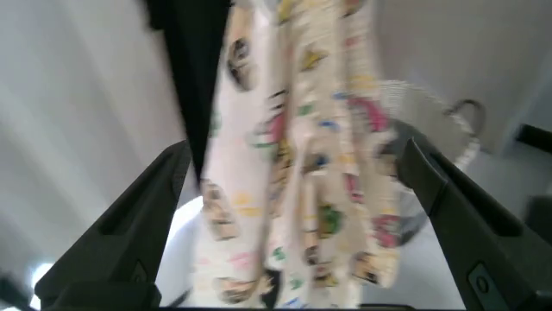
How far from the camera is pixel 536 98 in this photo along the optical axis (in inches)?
45.13

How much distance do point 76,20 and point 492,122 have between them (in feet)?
5.27

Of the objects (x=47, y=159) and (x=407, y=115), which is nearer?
(x=47, y=159)

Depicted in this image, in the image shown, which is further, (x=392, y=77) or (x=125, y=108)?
(x=392, y=77)

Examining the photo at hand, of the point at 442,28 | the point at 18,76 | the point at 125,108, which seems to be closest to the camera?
the point at 18,76

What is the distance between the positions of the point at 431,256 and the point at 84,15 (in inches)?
47.28

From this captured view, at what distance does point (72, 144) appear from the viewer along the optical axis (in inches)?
27.65

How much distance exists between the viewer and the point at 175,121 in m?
0.83

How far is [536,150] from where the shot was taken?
1.34 m

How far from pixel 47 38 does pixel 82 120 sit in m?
0.19

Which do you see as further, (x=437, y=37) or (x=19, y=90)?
(x=437, y=37)

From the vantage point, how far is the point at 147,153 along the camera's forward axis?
827 millimetres

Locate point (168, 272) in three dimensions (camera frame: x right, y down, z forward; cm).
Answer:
(-34.5, 38.6, 92.3)

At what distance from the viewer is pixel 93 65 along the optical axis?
646mm

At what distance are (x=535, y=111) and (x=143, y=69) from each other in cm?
164.1

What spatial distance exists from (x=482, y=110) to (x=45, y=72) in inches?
64.29

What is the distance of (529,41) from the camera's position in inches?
43.31

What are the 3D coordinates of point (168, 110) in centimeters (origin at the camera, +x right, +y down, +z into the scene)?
(-30.1, -13.1, 80.8)

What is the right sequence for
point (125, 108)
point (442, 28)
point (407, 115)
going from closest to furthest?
point (125, 108) < point (407, 115) < point (442, 28)

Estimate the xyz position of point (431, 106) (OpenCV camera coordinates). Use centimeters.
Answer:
(51.6, -15.9, 90.7)

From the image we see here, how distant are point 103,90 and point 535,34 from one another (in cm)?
151.4

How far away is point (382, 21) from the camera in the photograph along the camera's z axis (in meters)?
1.48

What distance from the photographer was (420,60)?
142.3 cm
